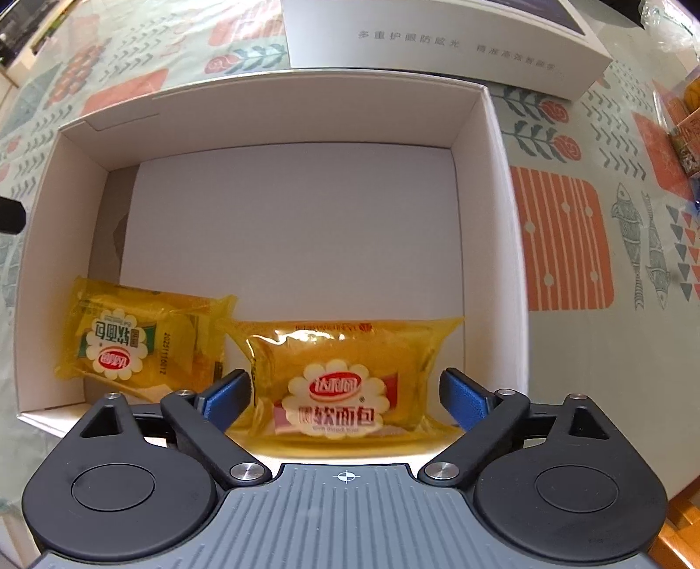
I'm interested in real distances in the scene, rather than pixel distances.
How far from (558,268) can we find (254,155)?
0.855 feet

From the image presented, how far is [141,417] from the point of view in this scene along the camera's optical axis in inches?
2.88

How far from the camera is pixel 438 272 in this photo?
0.22m

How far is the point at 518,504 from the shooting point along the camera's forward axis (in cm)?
4.2

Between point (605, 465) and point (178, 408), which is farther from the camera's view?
point (178, 408)

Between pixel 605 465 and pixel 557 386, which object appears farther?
pixel 557 386

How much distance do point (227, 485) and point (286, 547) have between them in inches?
0.89

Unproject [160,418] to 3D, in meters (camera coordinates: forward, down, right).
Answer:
(0.075, 0.037, -0.053)

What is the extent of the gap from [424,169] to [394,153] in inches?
1.02

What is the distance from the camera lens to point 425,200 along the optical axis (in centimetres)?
23.4

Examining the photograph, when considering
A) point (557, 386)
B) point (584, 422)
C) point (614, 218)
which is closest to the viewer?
point (584, 422)

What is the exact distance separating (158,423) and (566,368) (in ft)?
0.87

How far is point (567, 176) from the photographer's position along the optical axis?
25.0cm

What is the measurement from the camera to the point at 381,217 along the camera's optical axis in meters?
0.23

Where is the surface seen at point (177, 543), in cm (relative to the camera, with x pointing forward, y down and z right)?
(3.4, 4.0, -2.7)

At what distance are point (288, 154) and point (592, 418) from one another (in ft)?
0.82

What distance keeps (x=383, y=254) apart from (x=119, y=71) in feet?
1.48

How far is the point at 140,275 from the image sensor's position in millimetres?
223

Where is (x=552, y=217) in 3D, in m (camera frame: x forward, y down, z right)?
(0.239, -0.059, 0.174)

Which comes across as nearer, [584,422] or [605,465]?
[605,465]

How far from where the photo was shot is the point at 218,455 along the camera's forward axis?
2.35 inches

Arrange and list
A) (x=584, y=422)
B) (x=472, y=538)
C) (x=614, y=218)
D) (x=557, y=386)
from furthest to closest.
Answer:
(x=614, y=218) → (x=557, y=386) → (x=584, y=422) → (x=472, y=538)

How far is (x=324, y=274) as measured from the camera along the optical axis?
0.729 ft
